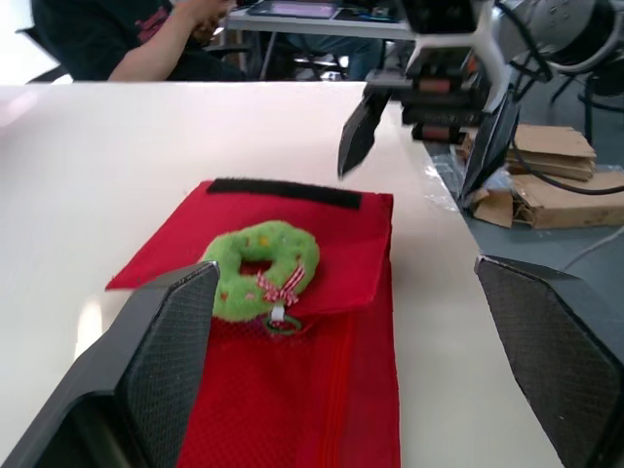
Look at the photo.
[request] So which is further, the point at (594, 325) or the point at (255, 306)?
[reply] The point at (255, 306).
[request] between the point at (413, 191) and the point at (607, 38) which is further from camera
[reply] The point at (413, 191).
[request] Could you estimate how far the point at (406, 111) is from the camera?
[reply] Roughly 270 mm.
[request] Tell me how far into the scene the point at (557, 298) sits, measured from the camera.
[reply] Roughly 70 mm.
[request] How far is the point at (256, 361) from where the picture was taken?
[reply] Roughly 234 mm.
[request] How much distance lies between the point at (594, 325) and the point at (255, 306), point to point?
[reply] Roughly 172 mm.
